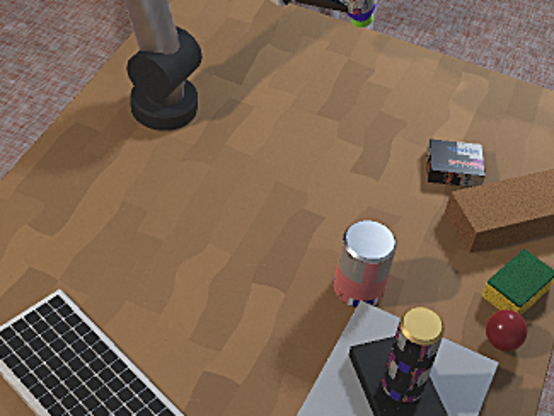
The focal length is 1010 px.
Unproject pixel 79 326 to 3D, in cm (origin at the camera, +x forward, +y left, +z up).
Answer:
(135.0, 25.9, -15.5)

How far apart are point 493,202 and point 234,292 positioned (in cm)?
41.8

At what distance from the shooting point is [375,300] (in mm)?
1422

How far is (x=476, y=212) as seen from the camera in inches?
59.18

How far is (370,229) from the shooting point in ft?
4.531

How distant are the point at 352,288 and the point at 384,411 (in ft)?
0.663

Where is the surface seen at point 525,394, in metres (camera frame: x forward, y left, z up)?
(1.359, -0.333, -0.249)

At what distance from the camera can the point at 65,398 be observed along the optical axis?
1.280m

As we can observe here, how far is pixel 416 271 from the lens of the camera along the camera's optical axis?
1480mm

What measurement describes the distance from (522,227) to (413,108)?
0.317 metres

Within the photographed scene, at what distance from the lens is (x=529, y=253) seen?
1.472 meters

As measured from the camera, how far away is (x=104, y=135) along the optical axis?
1.609 metres

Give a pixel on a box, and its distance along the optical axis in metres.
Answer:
[392,413], 1.252 metres

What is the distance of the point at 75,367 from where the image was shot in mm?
1310
